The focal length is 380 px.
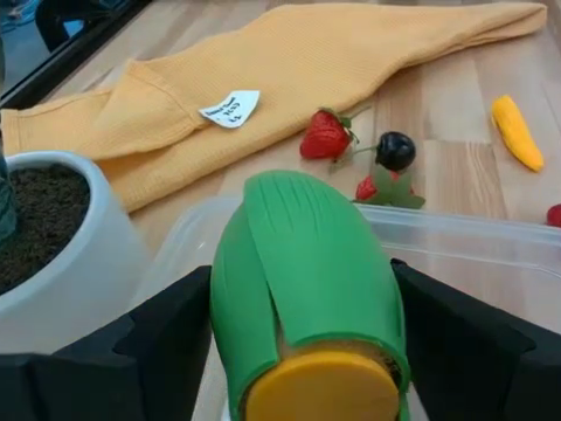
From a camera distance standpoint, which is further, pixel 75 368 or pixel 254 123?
pixel 254 123

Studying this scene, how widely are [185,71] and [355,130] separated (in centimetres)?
17.5

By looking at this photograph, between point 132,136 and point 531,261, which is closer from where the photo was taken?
point 531,261

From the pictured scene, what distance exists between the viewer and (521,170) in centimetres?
24.4

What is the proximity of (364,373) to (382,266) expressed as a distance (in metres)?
0.03

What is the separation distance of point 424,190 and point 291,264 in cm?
18.3

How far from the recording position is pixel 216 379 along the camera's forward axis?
17.1 cm

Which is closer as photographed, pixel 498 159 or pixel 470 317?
pixel 470 317

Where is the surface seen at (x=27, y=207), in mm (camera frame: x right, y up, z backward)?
(-110, 1, -159)

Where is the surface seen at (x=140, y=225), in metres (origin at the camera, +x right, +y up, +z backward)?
(-0.091, -0.009, -0.242)

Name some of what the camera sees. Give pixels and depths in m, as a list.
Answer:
- green plastic corn cob (307, 296): 0.076 m

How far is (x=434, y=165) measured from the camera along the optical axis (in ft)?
0.83

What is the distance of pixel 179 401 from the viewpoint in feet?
0.24

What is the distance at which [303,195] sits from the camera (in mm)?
96

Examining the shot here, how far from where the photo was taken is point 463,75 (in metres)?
0.32

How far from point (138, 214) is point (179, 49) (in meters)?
0.25

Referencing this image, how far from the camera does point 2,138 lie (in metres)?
0.31

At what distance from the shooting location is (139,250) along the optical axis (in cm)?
18.8
